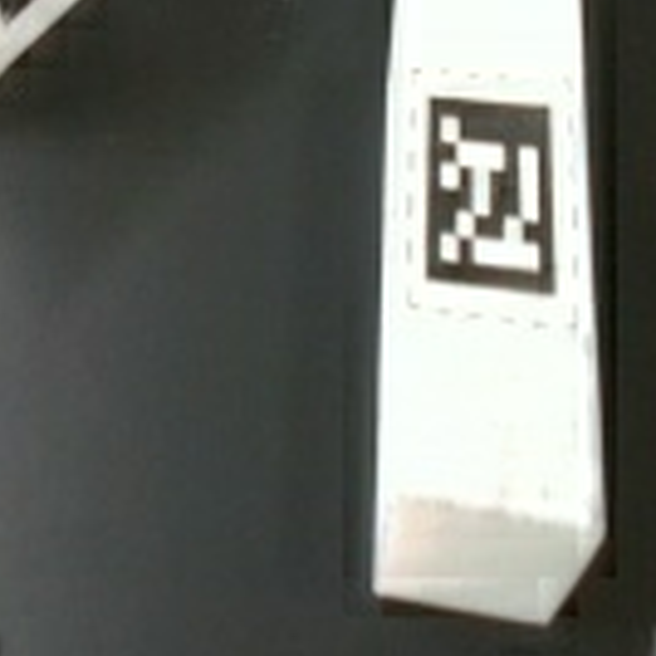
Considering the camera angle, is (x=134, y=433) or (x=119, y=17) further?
(x=119, y=17)

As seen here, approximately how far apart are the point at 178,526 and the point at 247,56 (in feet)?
0.199

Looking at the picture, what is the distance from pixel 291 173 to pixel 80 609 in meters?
0.064

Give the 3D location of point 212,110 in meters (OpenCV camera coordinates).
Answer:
(-0.025, -0.026, 0.164)

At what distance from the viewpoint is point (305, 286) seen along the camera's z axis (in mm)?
154

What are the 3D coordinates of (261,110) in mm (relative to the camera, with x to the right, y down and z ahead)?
(-14, -26, 164)

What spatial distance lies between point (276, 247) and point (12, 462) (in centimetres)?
5.6

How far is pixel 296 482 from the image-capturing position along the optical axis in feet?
0.474

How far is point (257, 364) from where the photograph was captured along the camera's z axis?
0.492 ft

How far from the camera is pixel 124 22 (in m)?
0.169

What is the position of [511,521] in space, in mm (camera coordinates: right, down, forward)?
(26, 16, 114)

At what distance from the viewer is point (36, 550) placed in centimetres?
14.0

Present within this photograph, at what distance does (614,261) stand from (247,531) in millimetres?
78

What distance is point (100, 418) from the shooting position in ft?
0.480

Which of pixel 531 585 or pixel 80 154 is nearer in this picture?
pixel 531 585

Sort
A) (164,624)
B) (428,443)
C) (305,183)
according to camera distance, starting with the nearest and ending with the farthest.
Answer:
(428,443)
(164,624)
(305,183)

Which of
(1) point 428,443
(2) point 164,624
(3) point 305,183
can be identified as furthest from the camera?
(3) point 305,183

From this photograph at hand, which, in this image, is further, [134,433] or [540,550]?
[134,433]

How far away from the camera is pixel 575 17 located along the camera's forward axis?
0.133 metres

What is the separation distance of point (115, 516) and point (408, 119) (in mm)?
67

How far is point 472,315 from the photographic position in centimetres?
12.0

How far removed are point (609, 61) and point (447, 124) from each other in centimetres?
5.9

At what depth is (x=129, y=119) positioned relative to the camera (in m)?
0.163
